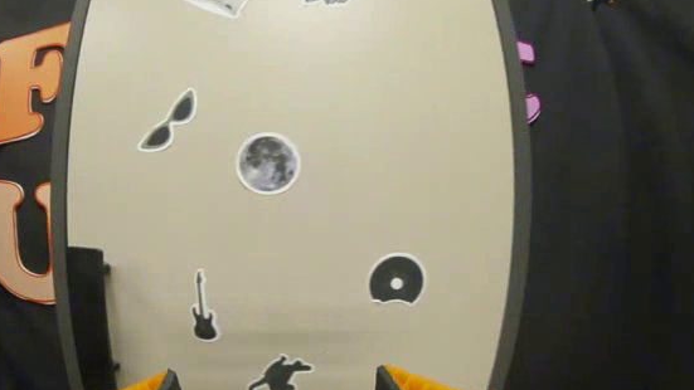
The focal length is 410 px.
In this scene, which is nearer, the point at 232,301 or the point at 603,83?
the point at 232,301

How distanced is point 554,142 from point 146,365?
0.911 m

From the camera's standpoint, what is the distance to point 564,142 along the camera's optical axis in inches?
32.97

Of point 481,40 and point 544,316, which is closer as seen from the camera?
point 481,40

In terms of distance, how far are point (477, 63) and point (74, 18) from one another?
0.341m

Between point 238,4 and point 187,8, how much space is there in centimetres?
4.2

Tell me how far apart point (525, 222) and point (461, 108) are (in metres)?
0.116

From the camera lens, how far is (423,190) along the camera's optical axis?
0.291 m

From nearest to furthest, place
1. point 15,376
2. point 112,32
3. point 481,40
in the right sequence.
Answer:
point 112,32, point 481,40, point 15,376

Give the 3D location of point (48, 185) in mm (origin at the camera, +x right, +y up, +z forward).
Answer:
(-594, 21, 630)

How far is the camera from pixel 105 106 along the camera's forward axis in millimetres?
250

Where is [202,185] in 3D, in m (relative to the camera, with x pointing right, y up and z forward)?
(-0.102, 0.008, 0.265)

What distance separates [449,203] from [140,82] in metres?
0.256

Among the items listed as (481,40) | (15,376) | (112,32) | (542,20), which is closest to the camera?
(112,32)

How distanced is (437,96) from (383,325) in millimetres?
202

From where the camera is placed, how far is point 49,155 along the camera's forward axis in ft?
2.093

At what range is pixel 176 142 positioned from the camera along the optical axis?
0.262 meters

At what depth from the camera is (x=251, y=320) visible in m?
0.269

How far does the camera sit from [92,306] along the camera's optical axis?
0.753 feet

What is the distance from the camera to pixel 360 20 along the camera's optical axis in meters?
0.288

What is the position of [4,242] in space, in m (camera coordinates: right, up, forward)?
(-0.706, -0.118, 0.593)

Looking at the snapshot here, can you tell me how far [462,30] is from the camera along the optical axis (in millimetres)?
302
